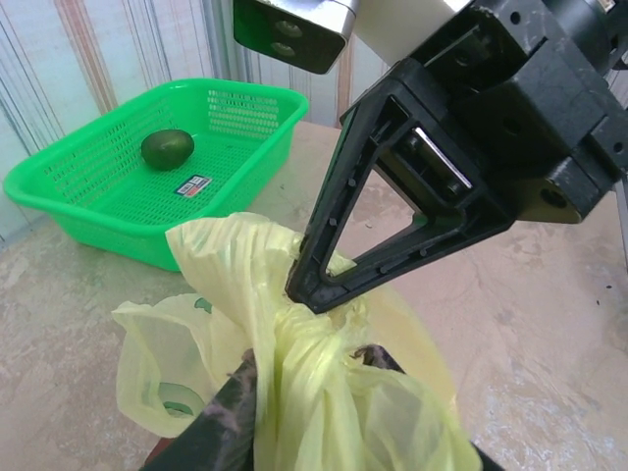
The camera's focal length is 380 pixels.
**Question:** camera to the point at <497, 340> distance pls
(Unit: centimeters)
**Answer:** 37.7 centimetres

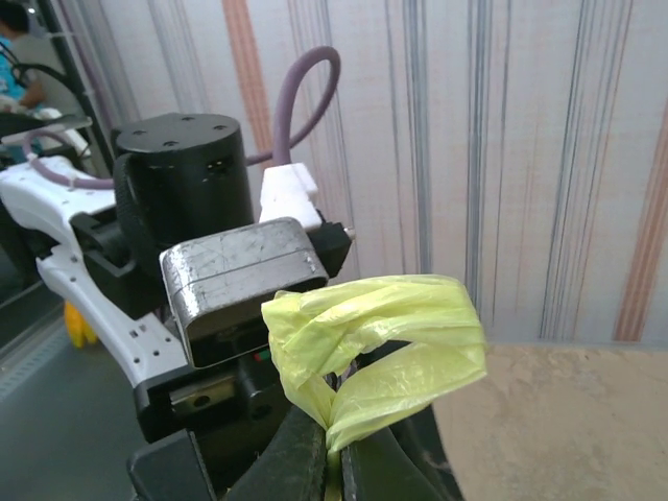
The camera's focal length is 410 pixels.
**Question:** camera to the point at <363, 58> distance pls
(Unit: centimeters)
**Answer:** 52.0 centimetres

